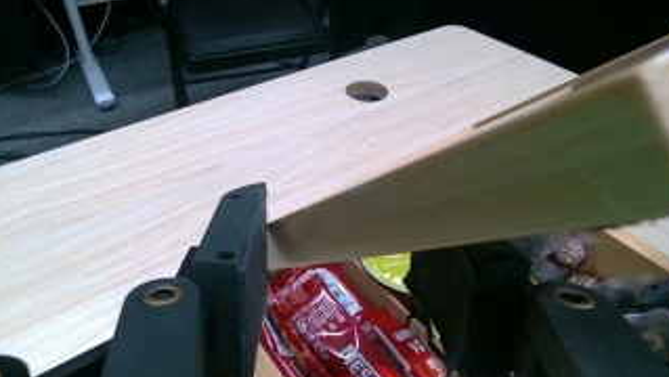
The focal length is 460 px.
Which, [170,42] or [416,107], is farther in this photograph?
[170,42]

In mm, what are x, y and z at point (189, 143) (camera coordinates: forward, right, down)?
(449, -146, -45)

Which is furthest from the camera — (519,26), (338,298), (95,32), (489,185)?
(95,32)

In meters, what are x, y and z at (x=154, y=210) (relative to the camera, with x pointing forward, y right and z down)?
(0.374, -0.153, 0.019)

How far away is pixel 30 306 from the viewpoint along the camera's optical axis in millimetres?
295

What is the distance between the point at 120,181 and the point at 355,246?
0.372m

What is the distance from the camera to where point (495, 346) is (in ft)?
0.260

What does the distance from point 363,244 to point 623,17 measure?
1.299m

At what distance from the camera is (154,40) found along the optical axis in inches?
84.61

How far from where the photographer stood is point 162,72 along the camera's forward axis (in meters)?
1.905

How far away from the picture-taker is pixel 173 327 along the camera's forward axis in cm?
6.1

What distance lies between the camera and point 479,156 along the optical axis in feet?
0.167

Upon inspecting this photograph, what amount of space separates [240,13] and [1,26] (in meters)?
0.892

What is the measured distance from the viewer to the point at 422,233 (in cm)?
6.7

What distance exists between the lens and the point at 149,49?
6.819 feet

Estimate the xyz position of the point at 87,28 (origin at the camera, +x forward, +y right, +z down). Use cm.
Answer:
(188.6, -106.3, -69.1)

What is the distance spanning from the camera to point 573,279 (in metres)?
0.289

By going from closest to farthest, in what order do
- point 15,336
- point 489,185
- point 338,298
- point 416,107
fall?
1. point 489,185
2. point 338,298
3. point 15,336
4. point 416,107

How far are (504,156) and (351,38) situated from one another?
1.978 m

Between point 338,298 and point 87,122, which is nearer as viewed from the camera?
point 338,298

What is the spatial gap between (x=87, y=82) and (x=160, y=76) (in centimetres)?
29.3

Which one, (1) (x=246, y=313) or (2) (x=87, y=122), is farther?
(2) (x=87, y=122)

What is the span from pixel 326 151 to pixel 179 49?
0.831 metres
